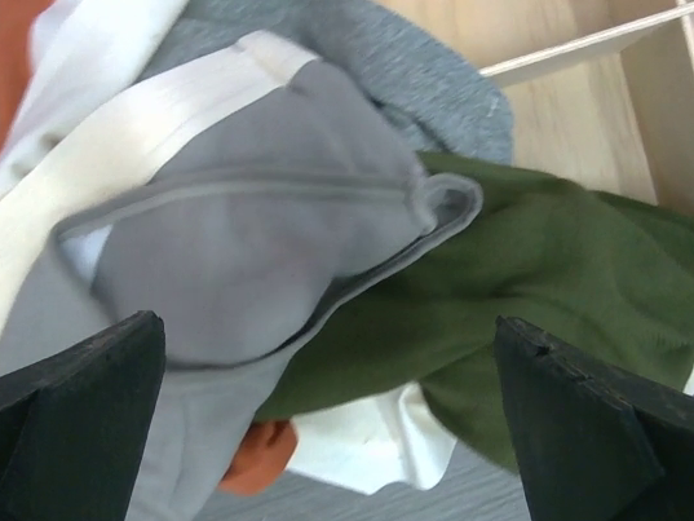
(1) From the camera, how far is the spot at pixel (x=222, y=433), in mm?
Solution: Its depth is about 202 mm.
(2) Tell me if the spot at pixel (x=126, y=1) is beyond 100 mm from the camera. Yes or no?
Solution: Yes
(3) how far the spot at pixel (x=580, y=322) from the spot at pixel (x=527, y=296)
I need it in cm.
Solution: Roughly 2.1 cm in a straight line.
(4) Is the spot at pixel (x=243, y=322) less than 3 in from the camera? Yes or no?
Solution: No
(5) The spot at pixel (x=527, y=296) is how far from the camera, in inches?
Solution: Estimated at 7.3 in.
